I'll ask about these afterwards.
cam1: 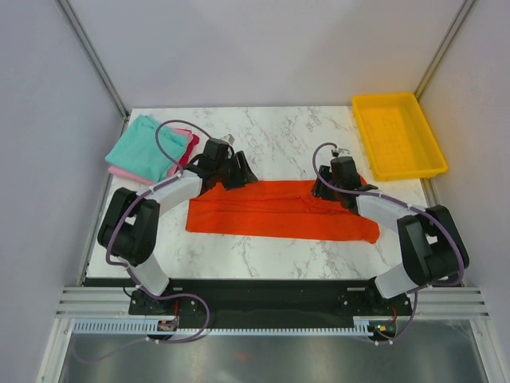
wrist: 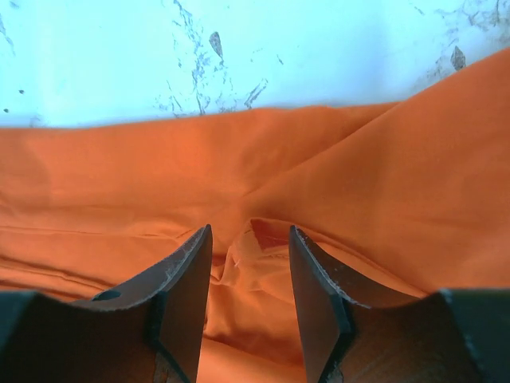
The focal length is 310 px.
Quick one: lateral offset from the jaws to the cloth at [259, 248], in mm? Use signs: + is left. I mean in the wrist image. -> -5
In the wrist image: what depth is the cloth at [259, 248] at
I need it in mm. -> 160
